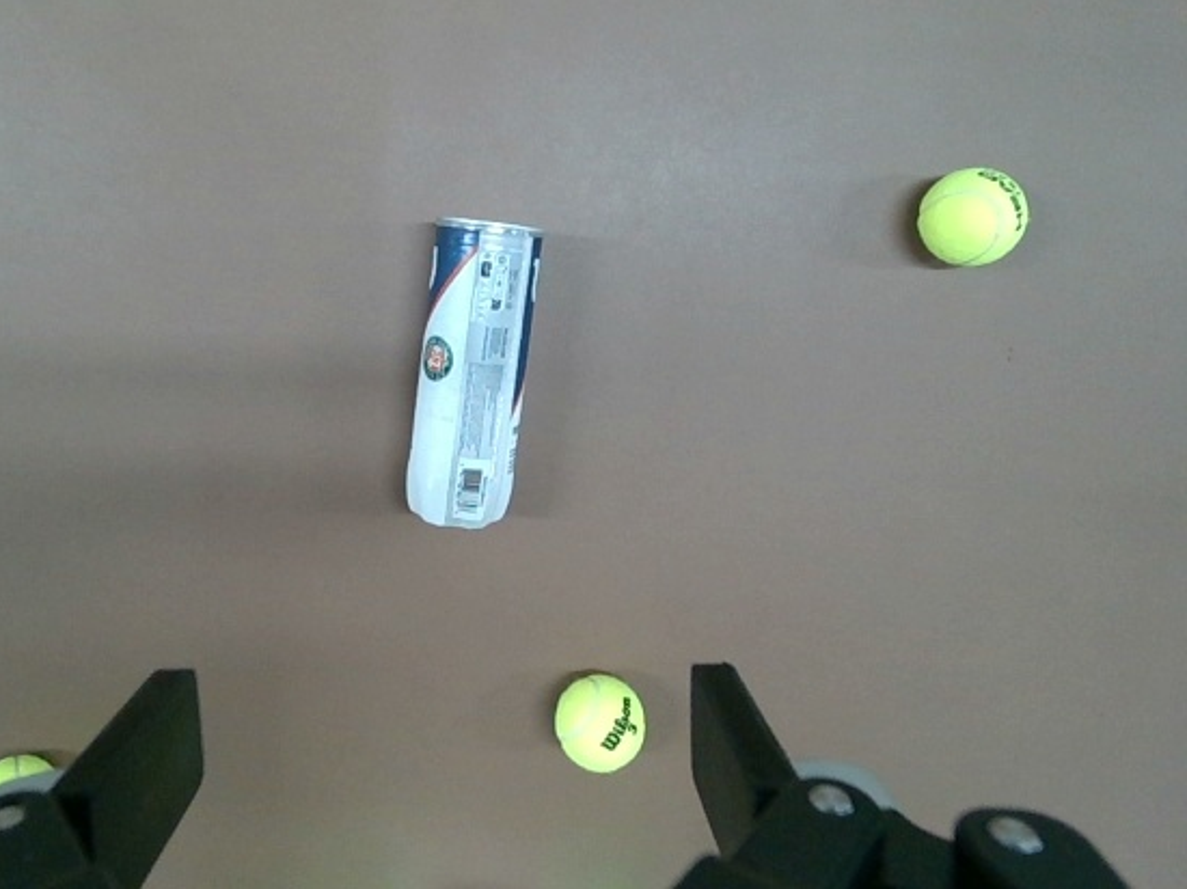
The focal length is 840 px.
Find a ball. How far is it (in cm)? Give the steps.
Pixel: (974, 214)
Edge pixels: (973, 169), (973, 264)
Apparent size = 264 − 169 = 95 px
True size ≈ 6.3 cm
Depth = focal length × true size / apparent size = 840 × 6.3 / 95 = 55.7 cm
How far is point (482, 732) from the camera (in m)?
0.670
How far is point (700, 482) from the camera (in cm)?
63.7
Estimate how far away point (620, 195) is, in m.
0.605
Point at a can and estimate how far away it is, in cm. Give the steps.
Pixel: (484, 268)
Edge pixels: (454, 525), (490, 223)
Apparent size = √((490 − 454)² + (525 − 223)²) = 304 px
True size ≈ 20.5 cm
Depth = focal length × true size / apparent size = 840 × 20.5 / 304 = 56.6 cm
